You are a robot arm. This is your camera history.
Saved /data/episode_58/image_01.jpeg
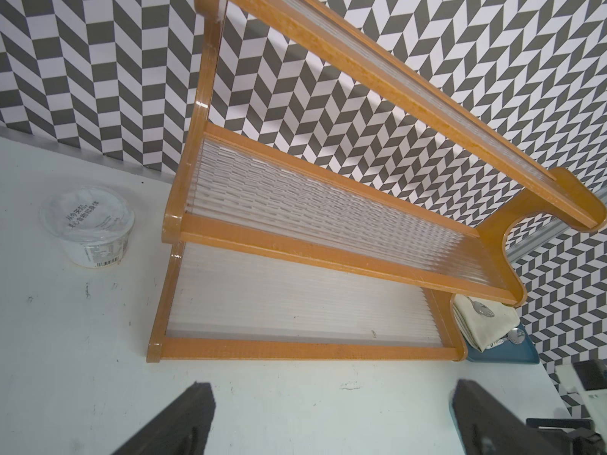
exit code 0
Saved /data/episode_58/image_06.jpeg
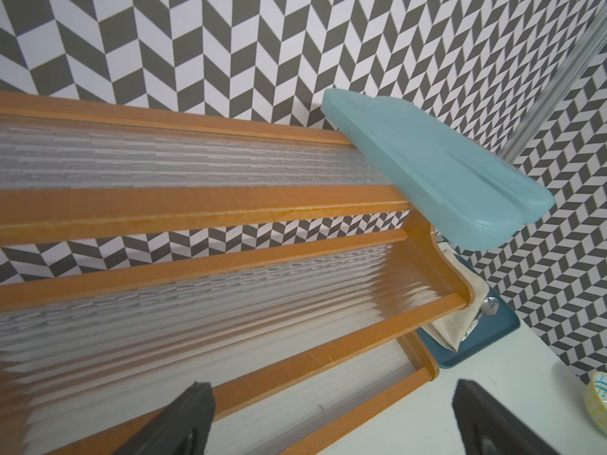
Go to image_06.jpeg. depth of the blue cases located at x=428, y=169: 0.19 m
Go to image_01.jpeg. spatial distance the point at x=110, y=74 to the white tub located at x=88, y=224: 0.18 m
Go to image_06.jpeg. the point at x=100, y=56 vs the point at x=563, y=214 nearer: The point at x=100, y=56
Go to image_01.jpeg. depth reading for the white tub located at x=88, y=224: 0.26 m
